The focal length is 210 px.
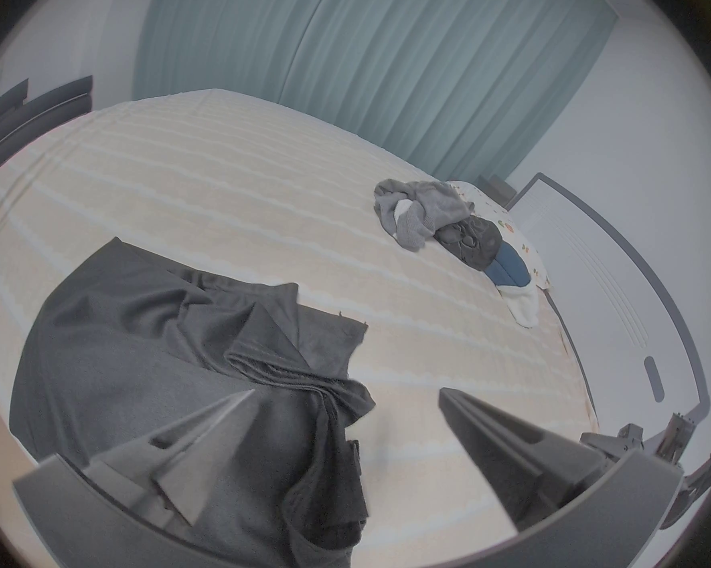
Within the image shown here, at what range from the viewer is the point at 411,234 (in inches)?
14.59

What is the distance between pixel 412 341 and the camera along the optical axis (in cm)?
25.3

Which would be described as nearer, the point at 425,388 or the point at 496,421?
the point at 496,421

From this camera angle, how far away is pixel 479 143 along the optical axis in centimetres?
120.6

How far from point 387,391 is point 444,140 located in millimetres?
1625

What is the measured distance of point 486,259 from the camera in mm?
486

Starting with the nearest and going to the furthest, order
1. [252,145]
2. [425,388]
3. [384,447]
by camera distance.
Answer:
[384,447] → [425,388] → [252,145]

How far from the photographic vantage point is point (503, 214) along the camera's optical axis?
955 mm

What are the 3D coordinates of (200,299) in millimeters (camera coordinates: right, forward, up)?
(-125, 143, -12)

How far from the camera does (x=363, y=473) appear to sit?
0.136m

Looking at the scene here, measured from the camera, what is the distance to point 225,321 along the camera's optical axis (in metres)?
0.150

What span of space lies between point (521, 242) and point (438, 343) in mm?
749

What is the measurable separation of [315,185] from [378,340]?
1.075ft

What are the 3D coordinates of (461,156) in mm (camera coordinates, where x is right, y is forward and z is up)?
(784, 1304, 941)

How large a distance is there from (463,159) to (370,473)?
1788mm

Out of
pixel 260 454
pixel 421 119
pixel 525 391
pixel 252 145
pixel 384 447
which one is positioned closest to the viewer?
pixel 260 454

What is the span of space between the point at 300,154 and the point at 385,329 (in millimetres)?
483

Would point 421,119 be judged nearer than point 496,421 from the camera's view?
No

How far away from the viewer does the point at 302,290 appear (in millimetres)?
226

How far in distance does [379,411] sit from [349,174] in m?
0.538

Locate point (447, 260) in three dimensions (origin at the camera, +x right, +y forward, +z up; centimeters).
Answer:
(20.6, 44.7, 5.2)

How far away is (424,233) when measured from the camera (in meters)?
0.375
